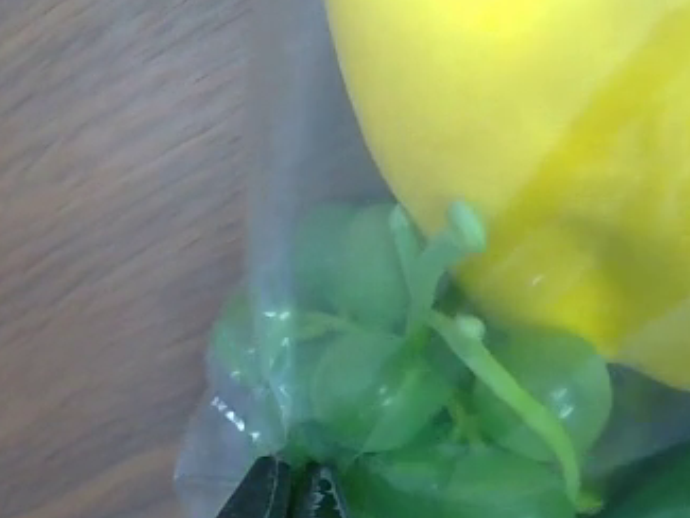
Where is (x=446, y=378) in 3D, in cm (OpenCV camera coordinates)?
(1.7, 2.0, 13.6)

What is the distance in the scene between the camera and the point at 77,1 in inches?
6.22

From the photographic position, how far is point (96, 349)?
17.1 centimetres

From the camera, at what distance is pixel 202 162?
0.532ft

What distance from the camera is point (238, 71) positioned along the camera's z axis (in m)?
0.158

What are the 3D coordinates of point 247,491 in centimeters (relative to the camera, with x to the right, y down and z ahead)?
(-1.5, 3.6, 12.4)

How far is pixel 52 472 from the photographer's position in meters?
0.178

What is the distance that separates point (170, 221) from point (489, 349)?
0.069m

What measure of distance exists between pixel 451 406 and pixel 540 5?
0.063 metres

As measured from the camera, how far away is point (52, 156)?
0.164 metres

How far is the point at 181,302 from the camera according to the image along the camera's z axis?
0.551 ft

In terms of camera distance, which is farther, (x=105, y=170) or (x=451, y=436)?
(x=105, y=170)

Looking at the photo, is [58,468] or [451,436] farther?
[58,468]

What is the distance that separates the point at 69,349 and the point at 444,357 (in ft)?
0.270

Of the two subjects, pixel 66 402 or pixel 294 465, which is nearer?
pixel 294 465

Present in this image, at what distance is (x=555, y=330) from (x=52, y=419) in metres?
0.108

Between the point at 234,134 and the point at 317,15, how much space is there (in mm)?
27

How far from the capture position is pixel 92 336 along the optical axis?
17.1 cm

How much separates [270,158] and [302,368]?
0.143ft

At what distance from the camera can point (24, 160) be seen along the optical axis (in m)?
0.164

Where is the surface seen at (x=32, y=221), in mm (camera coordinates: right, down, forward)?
(-62, -7, 167)
